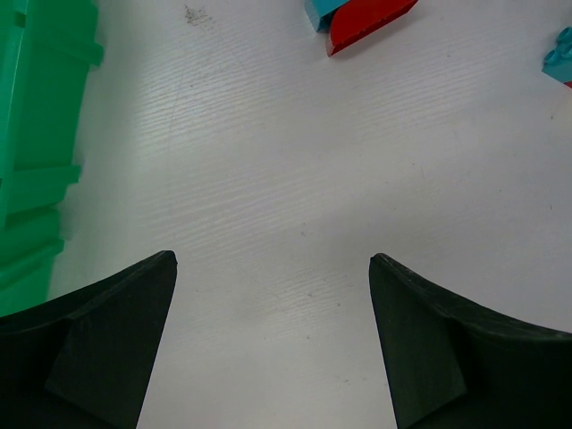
**Is the red brick at (366,22) positioned less than 9.5 centimeters from the arm's fingertips? If something is missing from the image, reply 'skip'.**
No

**Give a pixel on the green tray, and its distance along the optical axis in cm. If something is missing from the image, reply 'skip'.**
(36,134), 21 centimeters

